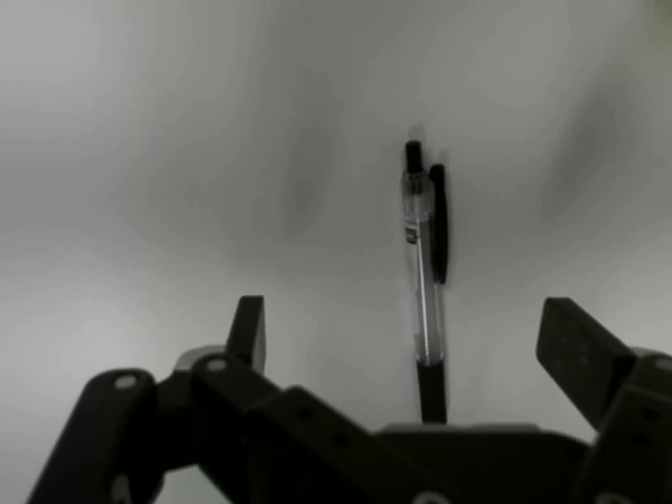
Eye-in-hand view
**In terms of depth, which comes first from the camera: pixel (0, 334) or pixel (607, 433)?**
Pixel (607, 433)

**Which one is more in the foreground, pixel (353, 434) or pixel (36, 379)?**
Pixel (353, 434)

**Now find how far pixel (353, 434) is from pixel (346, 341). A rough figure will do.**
About 5 inches

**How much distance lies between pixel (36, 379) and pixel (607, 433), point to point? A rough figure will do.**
About 8 inches

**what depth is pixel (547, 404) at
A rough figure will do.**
About 9 inches

